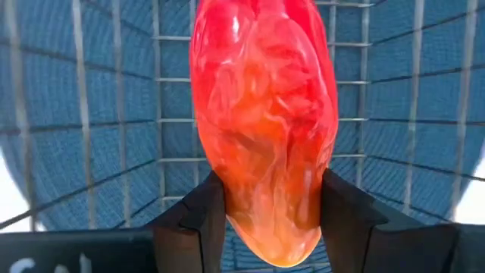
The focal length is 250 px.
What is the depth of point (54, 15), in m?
0.166
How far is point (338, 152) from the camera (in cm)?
19.6
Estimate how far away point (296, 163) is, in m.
0.087
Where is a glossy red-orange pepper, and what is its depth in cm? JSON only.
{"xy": [263, 78], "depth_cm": 8.2}
